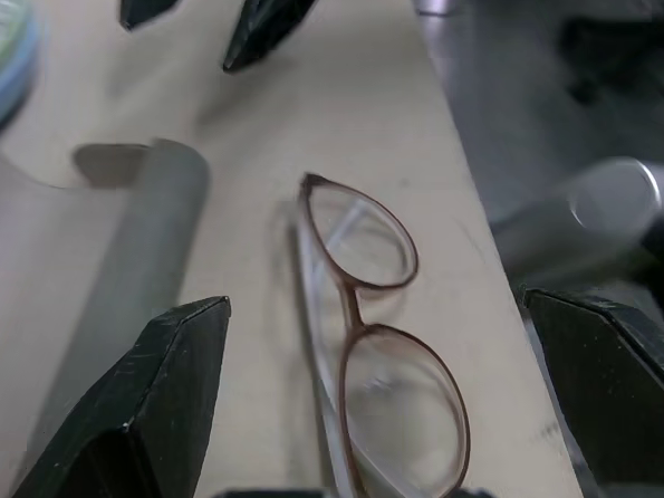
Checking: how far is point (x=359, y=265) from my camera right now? I'd estimate 16.7 cm.
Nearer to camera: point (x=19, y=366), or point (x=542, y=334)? Should be point (x=542, y=334).
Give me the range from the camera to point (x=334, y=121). Around 21.3 cm.
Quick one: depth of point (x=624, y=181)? It's 31.5 cm away.
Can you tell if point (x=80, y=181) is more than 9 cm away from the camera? Yep
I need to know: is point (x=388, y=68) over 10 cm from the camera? Yep
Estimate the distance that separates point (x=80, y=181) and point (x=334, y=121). About 12.0 cm apart.
